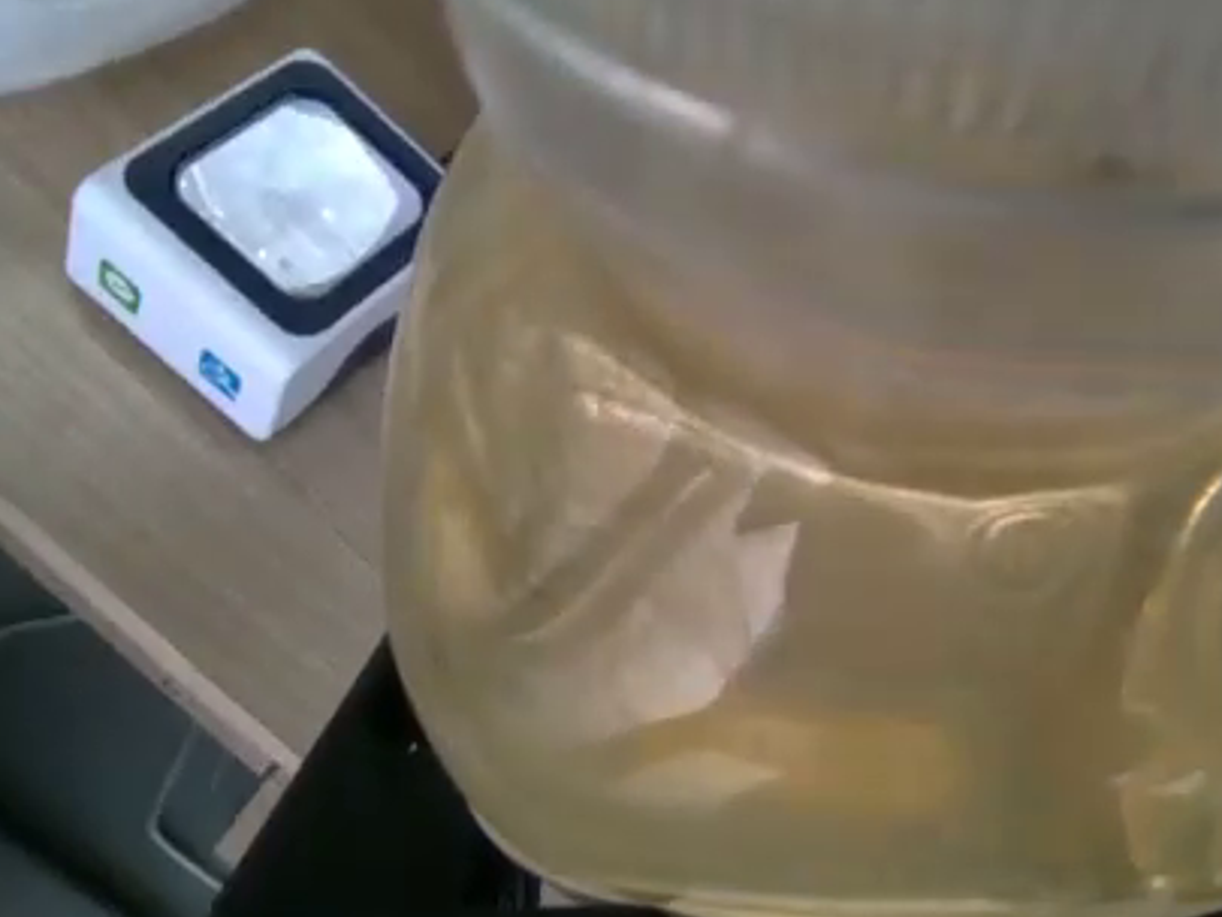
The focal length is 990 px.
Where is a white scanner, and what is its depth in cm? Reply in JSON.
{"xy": [254, 233], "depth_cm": 34.3}
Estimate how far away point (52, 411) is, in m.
0.34
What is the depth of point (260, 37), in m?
0.44
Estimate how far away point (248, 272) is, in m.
0.34
